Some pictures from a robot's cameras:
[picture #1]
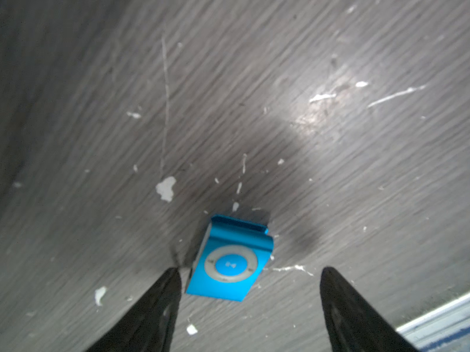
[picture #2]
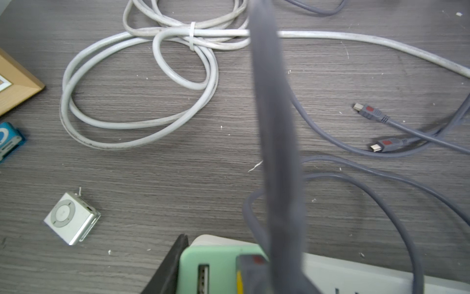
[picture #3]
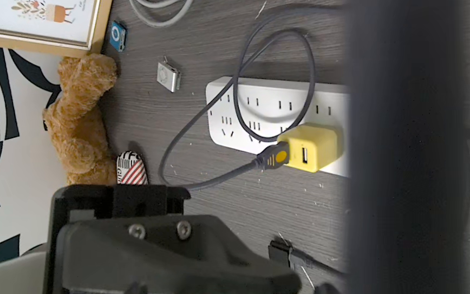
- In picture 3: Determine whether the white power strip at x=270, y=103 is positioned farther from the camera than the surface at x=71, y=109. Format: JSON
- {"estimate": false}
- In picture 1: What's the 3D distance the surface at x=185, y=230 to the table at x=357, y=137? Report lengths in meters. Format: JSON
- {"estimate_m": 0.077}
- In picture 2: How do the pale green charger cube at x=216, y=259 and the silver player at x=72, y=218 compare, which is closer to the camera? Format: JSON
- {"estimate": "pale green charger cube"}
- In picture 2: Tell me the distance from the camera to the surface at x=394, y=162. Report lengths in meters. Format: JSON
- {"estimate_m": 0.161}
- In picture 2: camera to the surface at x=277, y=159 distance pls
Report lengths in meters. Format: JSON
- {"estimate_m": 0.166}
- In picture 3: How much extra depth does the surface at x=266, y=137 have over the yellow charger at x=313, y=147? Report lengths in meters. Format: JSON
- {"estimate_m": 0.074}
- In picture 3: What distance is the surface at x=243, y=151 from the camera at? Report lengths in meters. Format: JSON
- {"estimate_m": 0.462}
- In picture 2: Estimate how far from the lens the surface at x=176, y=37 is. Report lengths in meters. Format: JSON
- {"estimate_m": 0.214}
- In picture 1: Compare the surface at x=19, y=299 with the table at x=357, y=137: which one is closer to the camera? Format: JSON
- {"estimate": "table at x=357, y=137"}
